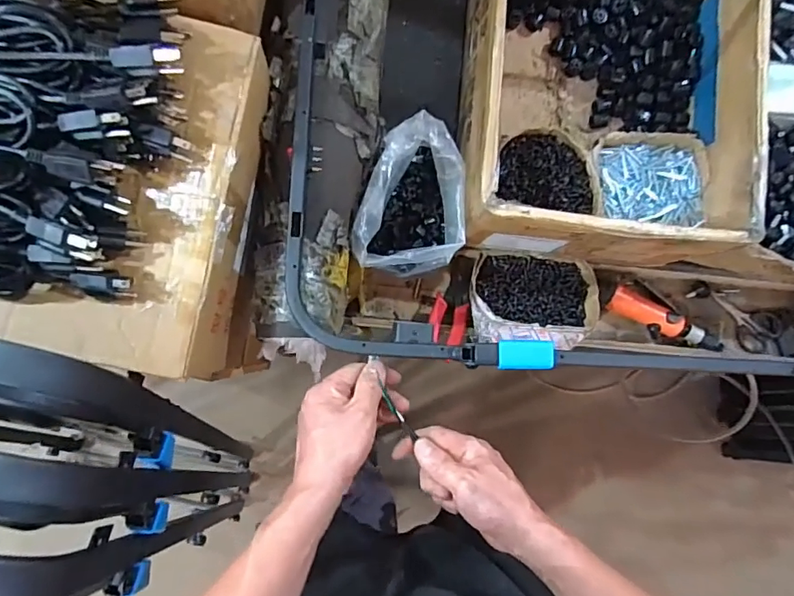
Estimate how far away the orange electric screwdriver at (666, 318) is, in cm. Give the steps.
Edges: (611, 294), (720, 350)
Physical span across the view ≈ 19.2 cm
Apparent span = sqrt((720 - 611)^2 + (350 - 294)^2) = 123 px
Focal length ≈ 510 px
Depth = focal length * physical span / apparent span = 510 * 19.2 / 123 = 79.6 cm
